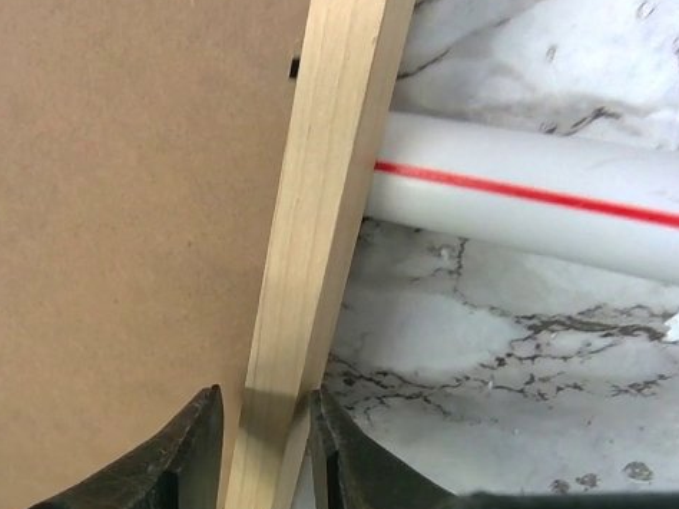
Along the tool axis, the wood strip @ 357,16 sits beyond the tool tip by 3.2 cm.
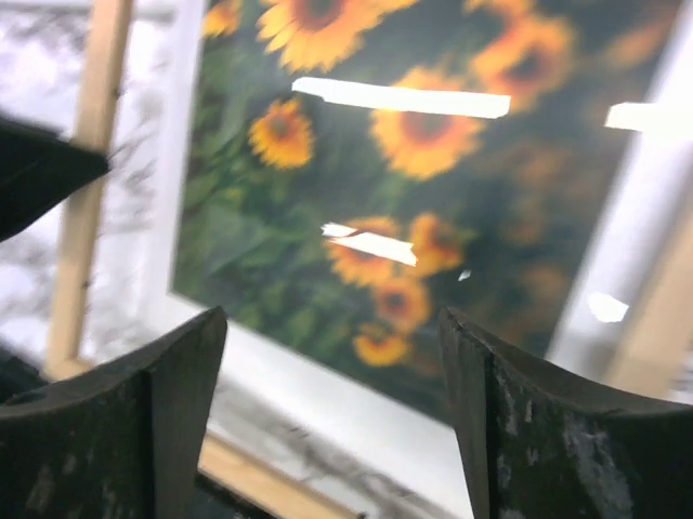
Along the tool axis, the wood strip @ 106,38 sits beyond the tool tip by 17.7 cm.
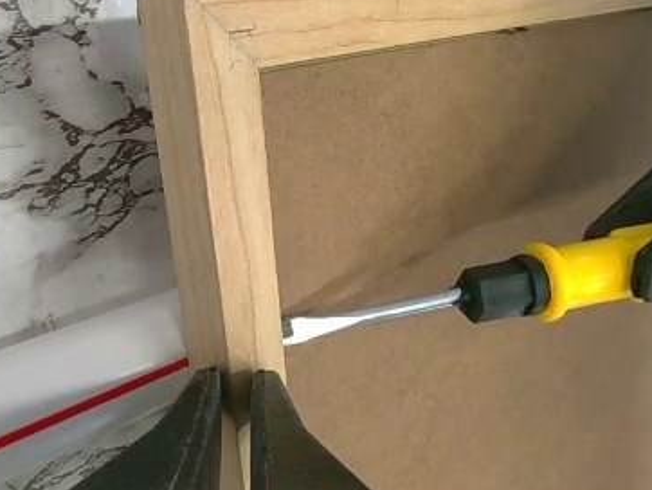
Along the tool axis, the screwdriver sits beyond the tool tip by 3.1 cm.
